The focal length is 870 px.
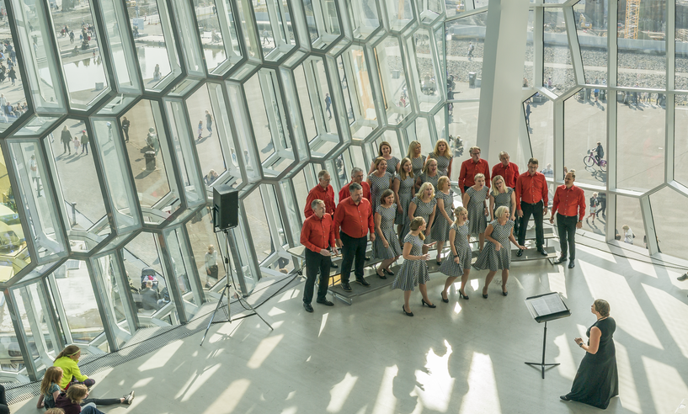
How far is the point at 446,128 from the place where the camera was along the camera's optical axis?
15.0 m

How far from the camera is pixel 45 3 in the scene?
9.12 m

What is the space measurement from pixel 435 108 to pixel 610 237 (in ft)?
11.7

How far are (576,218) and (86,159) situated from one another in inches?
255

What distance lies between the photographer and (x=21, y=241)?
30.2 ft

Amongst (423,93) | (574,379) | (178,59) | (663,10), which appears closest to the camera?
(574,379)

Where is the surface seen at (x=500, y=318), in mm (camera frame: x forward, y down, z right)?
(10547, 1367, 1921)

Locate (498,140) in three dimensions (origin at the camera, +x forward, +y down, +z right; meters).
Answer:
(13.50, -1.02, 2.41)

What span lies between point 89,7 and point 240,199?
3.06 m

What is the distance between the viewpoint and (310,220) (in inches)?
407

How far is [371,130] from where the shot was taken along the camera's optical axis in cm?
1324

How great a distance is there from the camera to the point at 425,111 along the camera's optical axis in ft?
47.6

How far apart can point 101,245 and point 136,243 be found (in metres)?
0.48

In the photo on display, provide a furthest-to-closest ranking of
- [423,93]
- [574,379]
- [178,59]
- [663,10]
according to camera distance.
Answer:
[423,93] > [663,10] > [178,59] > [574,379]

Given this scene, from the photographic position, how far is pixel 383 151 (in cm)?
1148

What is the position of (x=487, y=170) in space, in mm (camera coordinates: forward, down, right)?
(12223, -510, 2016)

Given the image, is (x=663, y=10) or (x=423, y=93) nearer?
(x=663, y=10)

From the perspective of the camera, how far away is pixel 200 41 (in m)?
10.7

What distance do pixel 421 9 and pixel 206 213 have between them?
582 cm

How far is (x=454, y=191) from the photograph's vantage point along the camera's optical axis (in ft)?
44.3

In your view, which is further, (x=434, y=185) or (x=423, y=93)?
(x=423, y=93)

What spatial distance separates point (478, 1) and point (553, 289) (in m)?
5.54
